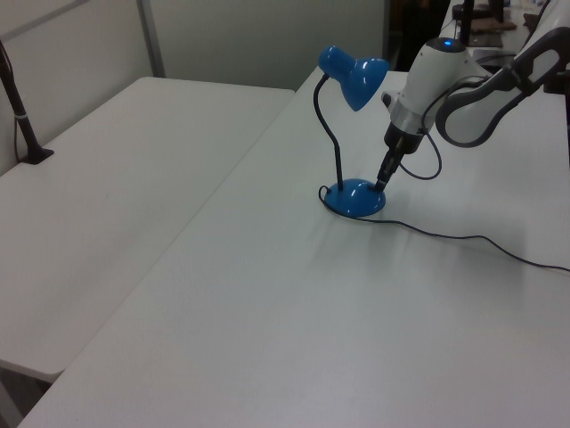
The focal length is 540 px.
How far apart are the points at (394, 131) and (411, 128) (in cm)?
4.2
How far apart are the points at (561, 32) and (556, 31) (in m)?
0.008
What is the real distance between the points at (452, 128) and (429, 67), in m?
0.129
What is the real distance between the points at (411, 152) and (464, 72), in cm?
19.4
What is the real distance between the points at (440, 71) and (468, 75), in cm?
5.6
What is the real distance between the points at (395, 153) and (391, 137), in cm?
3.5
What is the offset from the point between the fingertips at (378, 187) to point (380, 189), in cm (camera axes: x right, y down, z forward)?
0.1, 0.5, -1.6
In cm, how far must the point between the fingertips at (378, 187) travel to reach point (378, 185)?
1.8
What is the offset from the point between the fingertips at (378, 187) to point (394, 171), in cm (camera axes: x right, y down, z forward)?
2.2, -3.2, -6.1
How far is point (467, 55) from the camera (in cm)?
98.0
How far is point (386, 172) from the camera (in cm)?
112.9
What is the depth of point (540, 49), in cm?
85.0
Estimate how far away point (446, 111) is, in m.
0.945
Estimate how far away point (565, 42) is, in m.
0.835
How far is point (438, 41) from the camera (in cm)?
99.1
